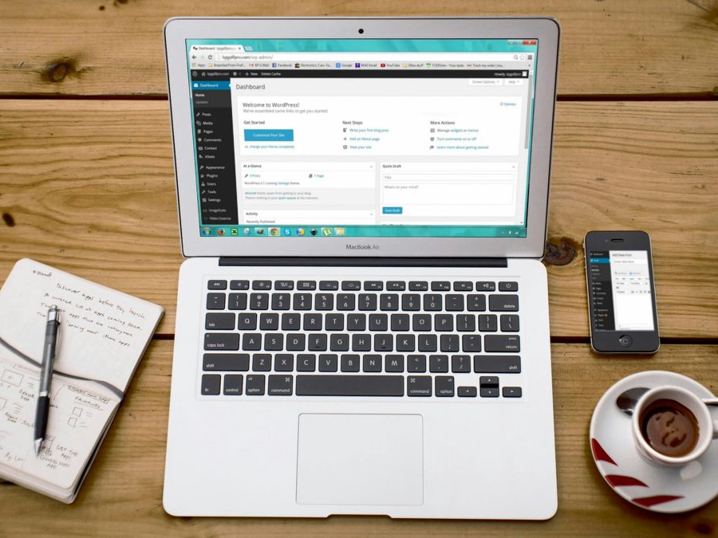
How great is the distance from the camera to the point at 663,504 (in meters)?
0.67

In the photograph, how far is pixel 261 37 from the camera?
0.69 meters

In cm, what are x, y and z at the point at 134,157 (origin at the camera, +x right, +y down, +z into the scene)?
(-32, -16, 83)

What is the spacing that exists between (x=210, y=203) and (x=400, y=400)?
1.11 ft

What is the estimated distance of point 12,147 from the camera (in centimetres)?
83

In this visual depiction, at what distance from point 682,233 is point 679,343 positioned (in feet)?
0.50

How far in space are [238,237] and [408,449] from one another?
333 millimetres

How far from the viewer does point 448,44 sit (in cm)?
70

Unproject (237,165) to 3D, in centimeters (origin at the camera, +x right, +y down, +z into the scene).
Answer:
(-15, -13, 73)

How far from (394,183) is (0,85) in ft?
1.96

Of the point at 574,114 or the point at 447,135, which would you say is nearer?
the point at 447,135

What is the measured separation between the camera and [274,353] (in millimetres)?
724

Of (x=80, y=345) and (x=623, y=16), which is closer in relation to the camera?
(x=80, y=345)

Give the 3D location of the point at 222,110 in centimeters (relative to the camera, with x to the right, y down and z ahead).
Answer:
(-16, -19, 71)

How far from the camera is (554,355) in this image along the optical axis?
763mm

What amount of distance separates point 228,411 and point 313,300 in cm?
17

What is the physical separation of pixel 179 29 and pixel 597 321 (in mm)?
621

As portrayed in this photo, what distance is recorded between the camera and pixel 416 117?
71cm

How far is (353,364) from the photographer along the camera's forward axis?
2.36 ft

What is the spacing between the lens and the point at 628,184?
0.83 m

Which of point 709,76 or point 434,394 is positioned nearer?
point 434,394
